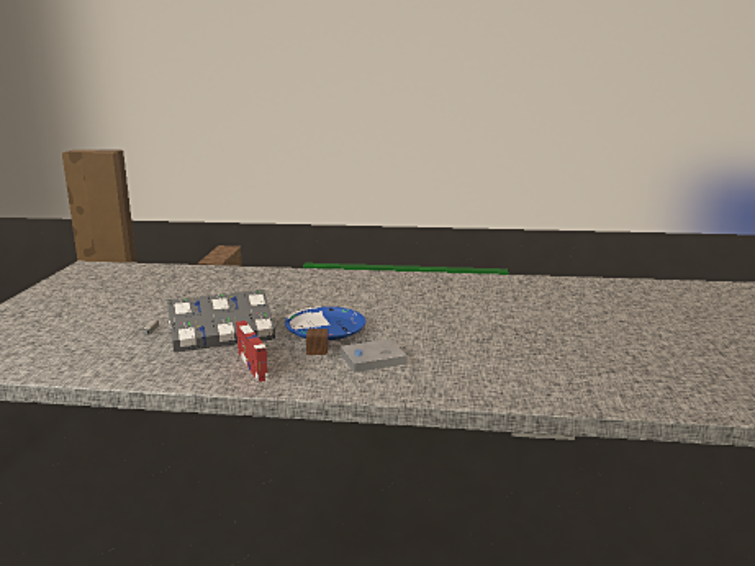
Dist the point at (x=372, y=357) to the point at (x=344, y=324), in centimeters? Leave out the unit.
17
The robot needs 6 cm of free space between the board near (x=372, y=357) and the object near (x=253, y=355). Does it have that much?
yes
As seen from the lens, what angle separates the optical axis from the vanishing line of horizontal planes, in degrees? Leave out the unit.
19
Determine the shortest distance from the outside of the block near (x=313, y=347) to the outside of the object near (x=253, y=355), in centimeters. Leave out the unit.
8
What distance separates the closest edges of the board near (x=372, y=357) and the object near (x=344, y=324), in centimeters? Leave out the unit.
4
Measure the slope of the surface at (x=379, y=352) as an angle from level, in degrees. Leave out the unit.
4
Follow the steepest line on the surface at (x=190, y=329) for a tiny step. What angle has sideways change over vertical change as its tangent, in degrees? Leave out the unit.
67
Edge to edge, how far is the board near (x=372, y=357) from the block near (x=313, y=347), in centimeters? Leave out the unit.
2
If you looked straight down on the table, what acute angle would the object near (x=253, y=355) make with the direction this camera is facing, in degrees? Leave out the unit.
26
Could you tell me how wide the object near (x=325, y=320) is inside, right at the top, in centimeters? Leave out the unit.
13
